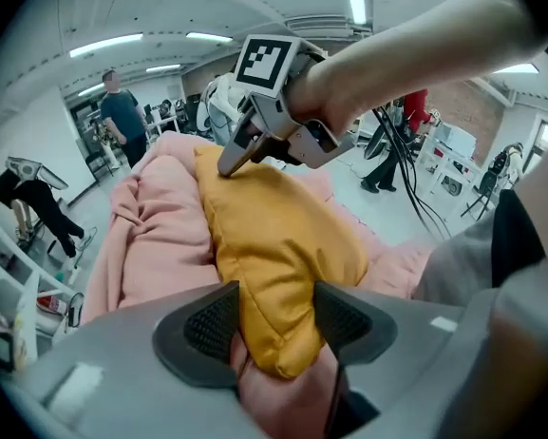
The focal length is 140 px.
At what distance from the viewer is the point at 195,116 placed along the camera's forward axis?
227.7cm

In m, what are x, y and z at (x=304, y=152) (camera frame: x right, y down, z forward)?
(0.032, -0.072, 0.143)

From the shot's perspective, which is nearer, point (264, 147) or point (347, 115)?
point (347, 115)

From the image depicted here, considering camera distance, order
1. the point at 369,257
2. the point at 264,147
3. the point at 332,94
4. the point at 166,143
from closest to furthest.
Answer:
the point at 332,94, the point at 264,147, the point at 166,143, the point at 369,257

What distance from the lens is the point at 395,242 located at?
3.571 feet

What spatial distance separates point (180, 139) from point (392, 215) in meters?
1.855

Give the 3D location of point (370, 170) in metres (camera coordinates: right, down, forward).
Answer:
(1.531, -0.769, 1.934)

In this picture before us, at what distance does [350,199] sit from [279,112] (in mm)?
1635

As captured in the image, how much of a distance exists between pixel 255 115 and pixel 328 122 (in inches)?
3.20

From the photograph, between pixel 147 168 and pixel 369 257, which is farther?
pixel 369 257

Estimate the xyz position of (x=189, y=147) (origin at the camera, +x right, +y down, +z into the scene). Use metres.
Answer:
(-0.206, -0.172, 0.297)

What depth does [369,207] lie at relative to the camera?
54.93 inches

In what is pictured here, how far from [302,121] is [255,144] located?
0.213ft

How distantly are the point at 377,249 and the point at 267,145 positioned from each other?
0.620 m

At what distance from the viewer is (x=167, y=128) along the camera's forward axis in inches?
117.64

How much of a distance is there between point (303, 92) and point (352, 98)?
0.044 m

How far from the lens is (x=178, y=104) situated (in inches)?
116.24

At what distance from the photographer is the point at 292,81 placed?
10.0 cm

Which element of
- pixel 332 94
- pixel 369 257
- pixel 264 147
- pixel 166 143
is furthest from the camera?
pixel 369 257

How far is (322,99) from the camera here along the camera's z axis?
101 mm

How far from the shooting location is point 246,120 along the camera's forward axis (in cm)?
15.0

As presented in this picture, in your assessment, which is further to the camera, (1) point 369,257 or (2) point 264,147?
(1) point 369,257

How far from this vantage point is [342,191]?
1.578m
